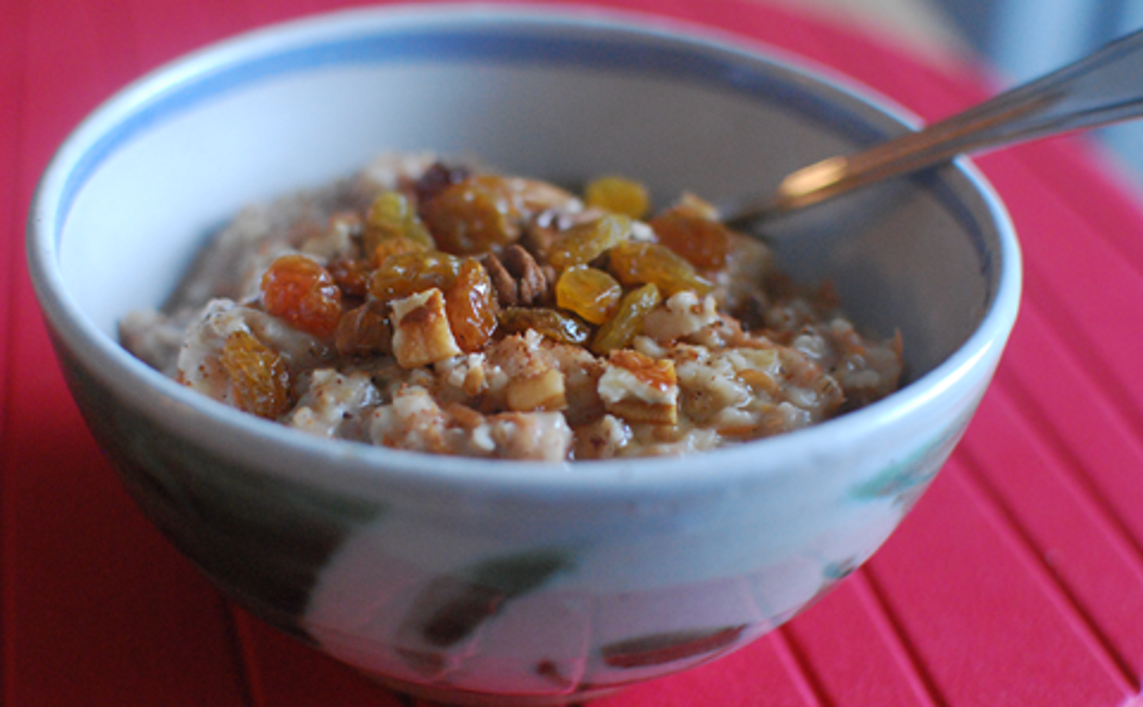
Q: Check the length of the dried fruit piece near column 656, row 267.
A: 16 mm
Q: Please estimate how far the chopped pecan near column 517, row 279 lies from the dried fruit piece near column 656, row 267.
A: 20 mm
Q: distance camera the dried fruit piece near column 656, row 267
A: 204 mm
